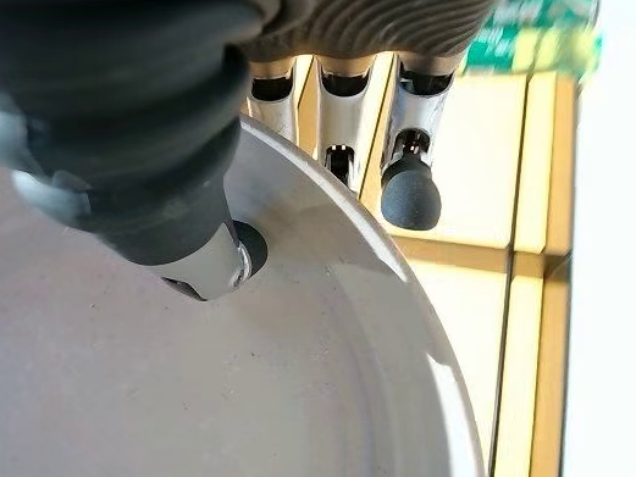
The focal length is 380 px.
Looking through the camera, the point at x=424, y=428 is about 10.5 cm away.
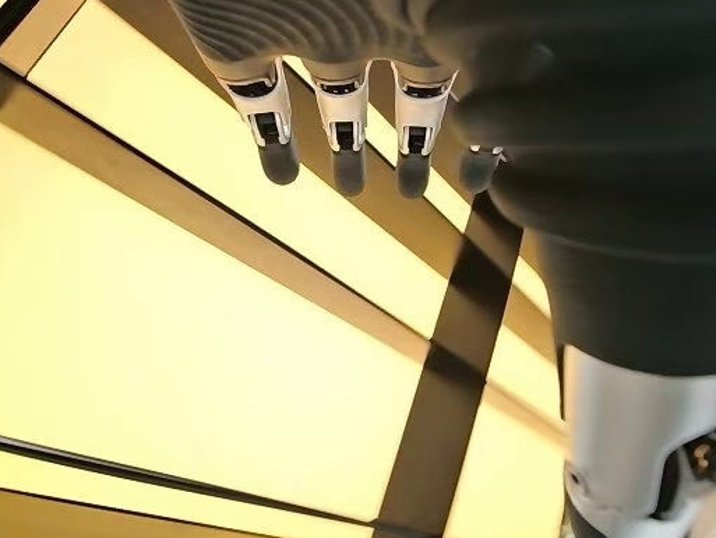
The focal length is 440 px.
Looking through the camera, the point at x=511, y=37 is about 5.8 cm away.
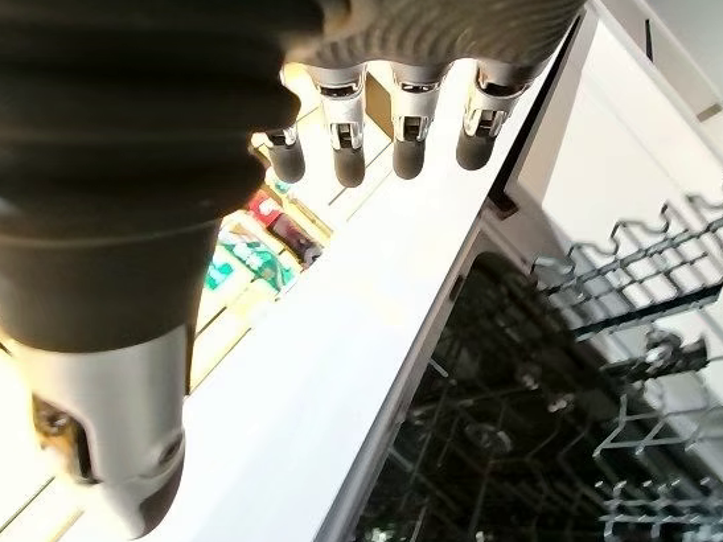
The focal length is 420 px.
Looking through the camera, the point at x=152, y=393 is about 6.4 cm away.
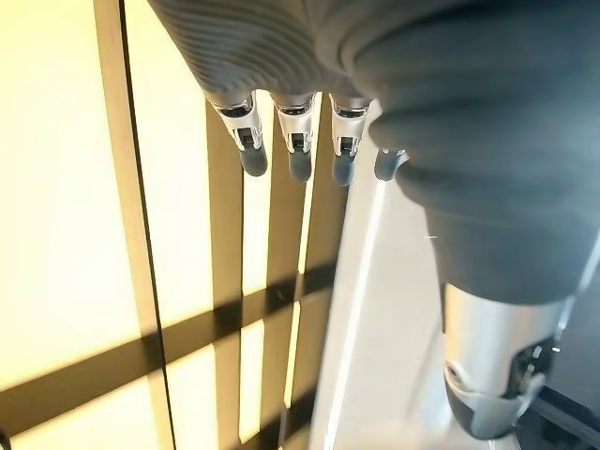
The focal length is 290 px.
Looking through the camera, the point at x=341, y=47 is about 6.0 cm away.
